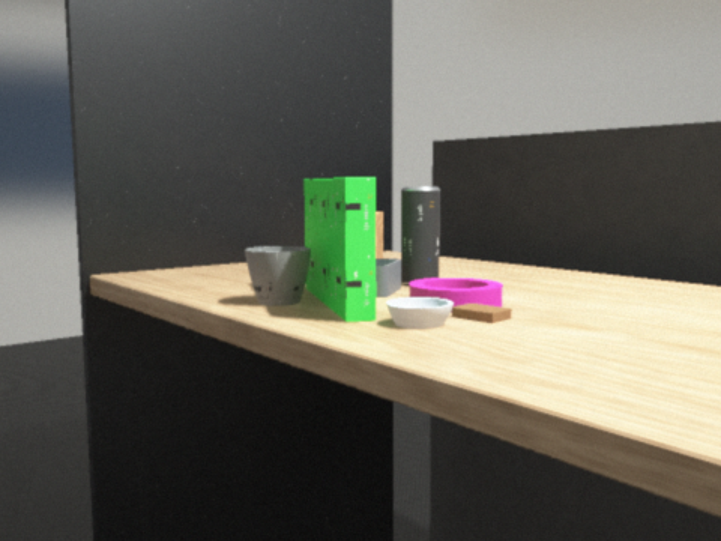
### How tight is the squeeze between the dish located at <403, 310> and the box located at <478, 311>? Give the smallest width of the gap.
1.9 centimeters.

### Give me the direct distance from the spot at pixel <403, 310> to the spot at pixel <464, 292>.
11.5 centimeters.

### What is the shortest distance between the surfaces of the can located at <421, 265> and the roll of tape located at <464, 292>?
8.3 centimeters.

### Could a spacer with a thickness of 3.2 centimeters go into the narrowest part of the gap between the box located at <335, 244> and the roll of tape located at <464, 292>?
Yes.

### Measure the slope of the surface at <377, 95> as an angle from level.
90 degrees.

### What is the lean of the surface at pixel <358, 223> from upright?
0 degrees.

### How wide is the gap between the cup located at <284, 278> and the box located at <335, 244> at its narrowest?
1.1 centimeters.

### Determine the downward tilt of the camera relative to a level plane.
7 degrees.

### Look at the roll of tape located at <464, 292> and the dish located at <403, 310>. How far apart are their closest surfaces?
4.1 centimeters.

